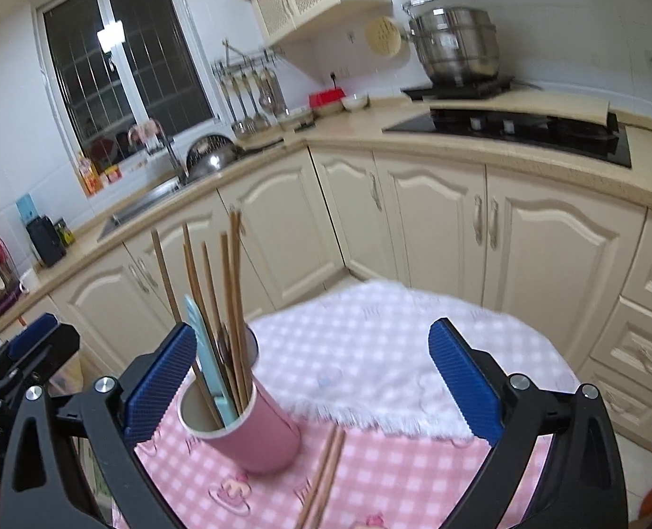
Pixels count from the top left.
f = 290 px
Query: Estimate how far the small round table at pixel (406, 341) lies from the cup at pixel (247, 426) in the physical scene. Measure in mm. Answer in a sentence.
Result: Going straight from the cup at pixel (247, 426) to the small round table at pixel (406, 341) covers 215 mm.
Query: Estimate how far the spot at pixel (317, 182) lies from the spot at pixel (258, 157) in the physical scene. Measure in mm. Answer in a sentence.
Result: Going straight from the spot at pixel (258, 157) to the spot at pixel (317, 182) covers 310 mm.
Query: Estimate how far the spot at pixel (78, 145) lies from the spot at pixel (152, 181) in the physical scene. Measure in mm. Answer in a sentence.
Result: Going straight from the spot at pixel (152, 181) to the spot at pixel (78, 145) covers 540 mm.
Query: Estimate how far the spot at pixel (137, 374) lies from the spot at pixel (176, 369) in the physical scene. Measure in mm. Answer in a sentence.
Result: Going straight from the spot at pixel (176, 369) to the spot at pixel (137, 374) covers 19 mm.
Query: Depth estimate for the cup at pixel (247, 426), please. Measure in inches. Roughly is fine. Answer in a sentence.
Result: The cup at pixel (247, 426) has a depth from the camera of 8 in.
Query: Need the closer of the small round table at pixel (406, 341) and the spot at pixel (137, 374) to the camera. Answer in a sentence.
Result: Weighing the small round table at pixel (406, 341) against the spot at pixel (137, 374) for camera distance, the nearer is the spot at pixel (137, 374).
